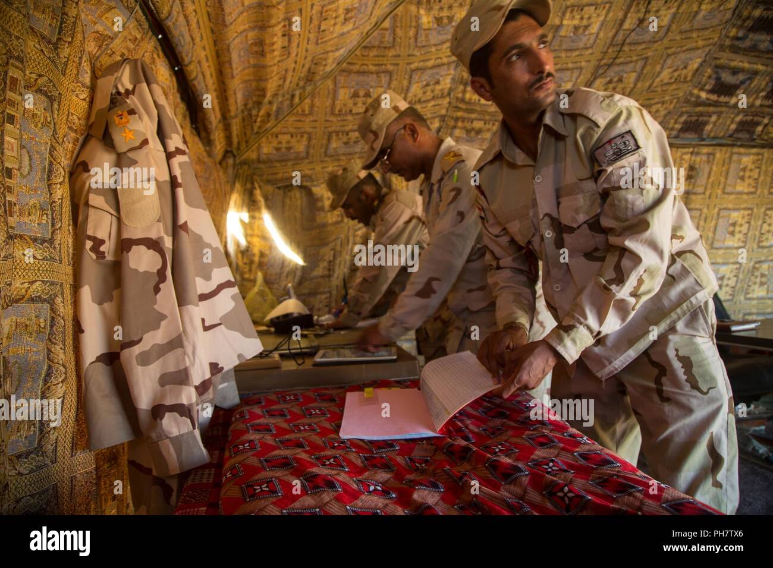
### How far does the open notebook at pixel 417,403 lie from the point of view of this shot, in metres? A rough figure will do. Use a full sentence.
Along the camera's viewing axis, the open notebook at pixel 417,403 is 1.24 m out.

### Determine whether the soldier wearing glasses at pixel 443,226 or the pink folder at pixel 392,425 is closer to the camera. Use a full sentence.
When the soldier wearing glasses at pixel 443,226 and the pink folder at pixel 392,425 are compared by distance to the camera, the closer is the pink folder.

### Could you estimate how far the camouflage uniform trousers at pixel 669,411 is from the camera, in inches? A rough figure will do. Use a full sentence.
The depth of the camouflage uniform trousers at pixel 669,411 is 49 in.

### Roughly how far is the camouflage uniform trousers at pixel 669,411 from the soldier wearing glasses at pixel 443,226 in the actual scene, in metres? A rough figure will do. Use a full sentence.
The distance of the camouflage uniform trousers at pixel 669,411 from the soldier wearing glasses at pixel 443,226 is about 0.97 m.

